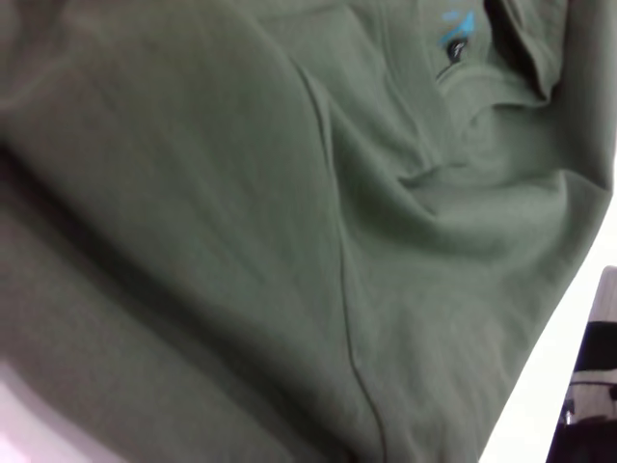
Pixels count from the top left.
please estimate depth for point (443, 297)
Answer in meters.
0.250 m
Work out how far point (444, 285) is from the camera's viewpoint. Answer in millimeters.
254 mm
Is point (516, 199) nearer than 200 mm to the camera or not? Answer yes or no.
No
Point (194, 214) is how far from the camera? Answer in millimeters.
152 mm
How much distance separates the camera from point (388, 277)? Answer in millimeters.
229 mm
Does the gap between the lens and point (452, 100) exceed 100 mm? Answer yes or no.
Yes
